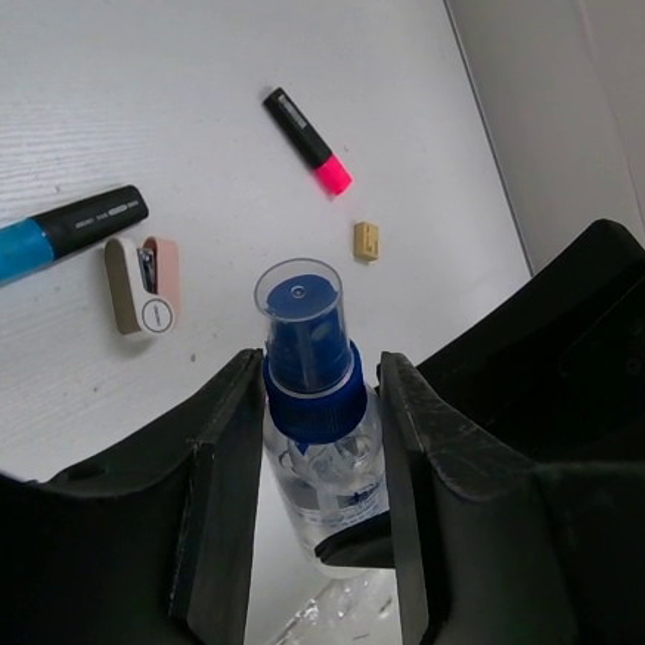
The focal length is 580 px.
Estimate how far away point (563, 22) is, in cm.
77.5
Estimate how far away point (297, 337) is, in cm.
11.3
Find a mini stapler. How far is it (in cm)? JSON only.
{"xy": [142, 285], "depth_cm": 34.7}
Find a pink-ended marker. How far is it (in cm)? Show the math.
Pixel: (307, 139)
Edge pixels: (272, 90), (343, 192)
Apparent span = sqrt((343 - 272)**2 + (192 - 90)**2) = 124 px
True span ~ 10.6 cm
Depth = focal length * true span / apparent span = 580 * 10.6 / 124 = 49.6 cm
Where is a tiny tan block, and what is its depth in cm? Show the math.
Pixel: (371, 241)
Edge pixels: (366, 222), (366, 261)
Apparent span = 261 - 222 = 39 px
True span ~ 3.8 cm
Depth = focal length * true span / apparent span = 580 * 3.8 / 39 = 56.5 cm
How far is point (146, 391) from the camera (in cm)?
36.4
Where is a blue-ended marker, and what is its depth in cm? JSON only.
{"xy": [61, 232], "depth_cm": 32.6}
